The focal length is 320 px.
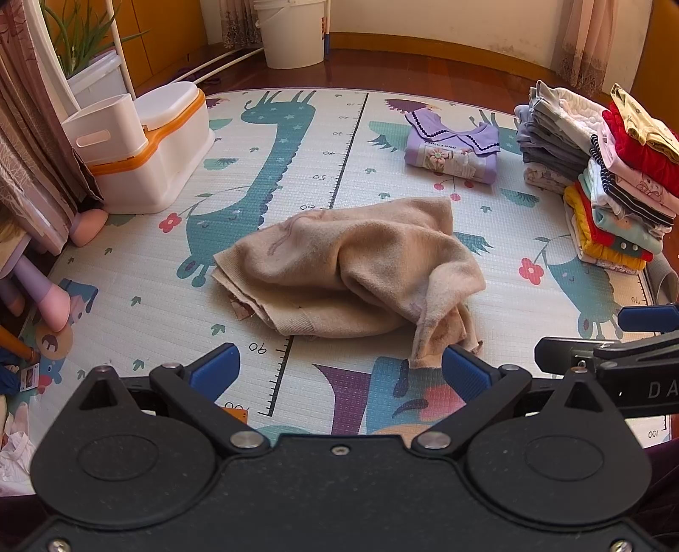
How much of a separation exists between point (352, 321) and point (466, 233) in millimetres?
305

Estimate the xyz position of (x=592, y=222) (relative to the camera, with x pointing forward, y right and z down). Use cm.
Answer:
(48.7, 51.1, -10.5)

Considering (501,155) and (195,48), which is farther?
(195,48)

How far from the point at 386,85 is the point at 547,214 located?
77.1cm

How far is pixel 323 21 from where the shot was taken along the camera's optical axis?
1091 millimetres

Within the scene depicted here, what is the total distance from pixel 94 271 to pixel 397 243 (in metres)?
0.66

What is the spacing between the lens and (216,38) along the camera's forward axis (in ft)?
4.52

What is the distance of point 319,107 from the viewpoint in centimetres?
90.6

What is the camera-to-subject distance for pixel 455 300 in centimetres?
39.5

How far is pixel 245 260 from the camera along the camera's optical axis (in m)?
0.50

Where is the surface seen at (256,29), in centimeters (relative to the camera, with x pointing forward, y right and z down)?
(121.0, -43.0, -124.1)

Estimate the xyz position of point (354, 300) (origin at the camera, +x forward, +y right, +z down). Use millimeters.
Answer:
(470, 21, 39)

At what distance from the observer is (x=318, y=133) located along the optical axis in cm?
80.7

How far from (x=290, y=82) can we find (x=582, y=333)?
4.125ft

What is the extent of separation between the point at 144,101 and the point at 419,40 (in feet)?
4.33

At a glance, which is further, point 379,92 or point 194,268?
point 379,92

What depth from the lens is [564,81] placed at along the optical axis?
109.0cm

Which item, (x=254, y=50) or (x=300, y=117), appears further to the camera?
(x=254, y=50)

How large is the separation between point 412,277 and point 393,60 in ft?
4.24

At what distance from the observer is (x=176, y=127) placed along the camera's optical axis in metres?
0.63

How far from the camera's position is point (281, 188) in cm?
67.3

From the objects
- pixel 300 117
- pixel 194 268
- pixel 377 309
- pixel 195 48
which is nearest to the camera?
pixel 377 309

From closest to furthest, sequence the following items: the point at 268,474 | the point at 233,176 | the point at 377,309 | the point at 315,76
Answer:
the point at 268,474 → the point at 377,309 → the point at 233,176 → the point at 315,76
